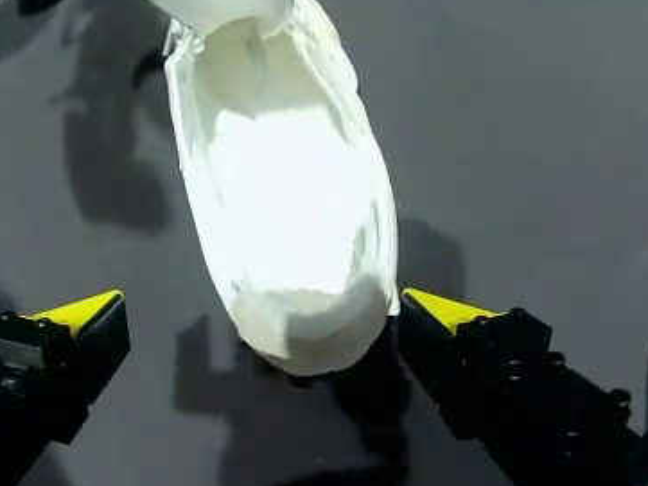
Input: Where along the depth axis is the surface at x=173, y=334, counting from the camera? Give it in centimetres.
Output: 22.4 cm
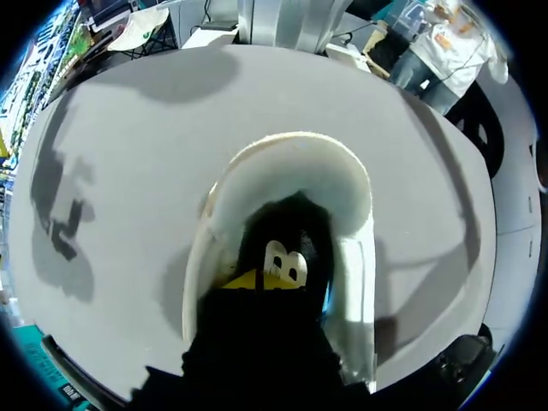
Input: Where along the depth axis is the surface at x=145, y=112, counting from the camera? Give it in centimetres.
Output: 16.2 cm
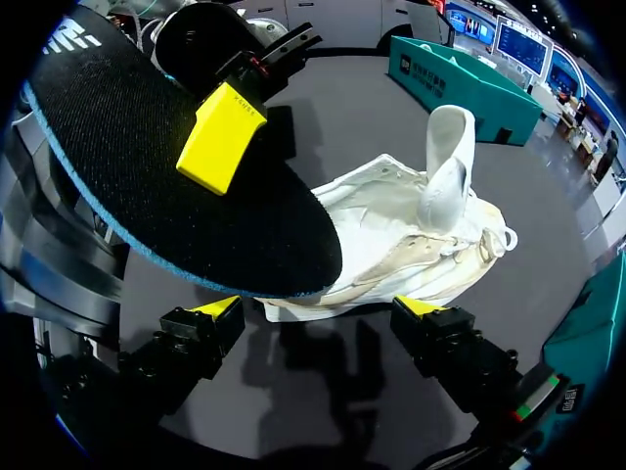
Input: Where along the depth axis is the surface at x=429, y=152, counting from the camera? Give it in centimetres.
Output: 12.0 cm
